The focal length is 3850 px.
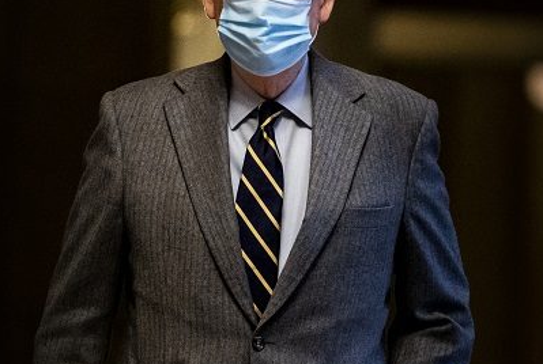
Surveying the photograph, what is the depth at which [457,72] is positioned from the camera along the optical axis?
2791 centimetres

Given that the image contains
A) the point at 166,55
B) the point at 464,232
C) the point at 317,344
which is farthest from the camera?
the point at 464,232

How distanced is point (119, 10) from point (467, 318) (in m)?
5.26

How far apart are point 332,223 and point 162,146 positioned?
0.31 metres

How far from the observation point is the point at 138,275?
18.9 feet

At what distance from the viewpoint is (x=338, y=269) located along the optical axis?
573cm

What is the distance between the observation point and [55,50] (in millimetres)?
11007

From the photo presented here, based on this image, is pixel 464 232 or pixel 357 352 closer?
pixel 357 352

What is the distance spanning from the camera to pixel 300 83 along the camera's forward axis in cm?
598

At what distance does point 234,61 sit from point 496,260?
23942 mm

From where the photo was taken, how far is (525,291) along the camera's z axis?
1185 inches

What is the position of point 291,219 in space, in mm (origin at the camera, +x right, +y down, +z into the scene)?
(31, 56, 5780)

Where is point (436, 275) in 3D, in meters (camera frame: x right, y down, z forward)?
(0.26, 0.15, 6.01)

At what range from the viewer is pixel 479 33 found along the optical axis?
2479cm

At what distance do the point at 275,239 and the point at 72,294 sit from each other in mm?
328

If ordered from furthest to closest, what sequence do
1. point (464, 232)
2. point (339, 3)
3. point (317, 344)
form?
point (464, 232) > point (339, 3) > point (317, 344)

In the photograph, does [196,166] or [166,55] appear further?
[166,55]

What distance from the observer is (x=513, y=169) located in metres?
30.1

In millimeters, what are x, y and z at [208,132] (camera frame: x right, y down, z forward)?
(-95, -76, 5858)

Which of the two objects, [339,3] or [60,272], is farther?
[339,3]

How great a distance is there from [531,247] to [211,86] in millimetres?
24080

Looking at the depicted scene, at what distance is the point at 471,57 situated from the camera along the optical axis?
25499mm

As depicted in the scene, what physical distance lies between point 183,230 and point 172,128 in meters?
0.22
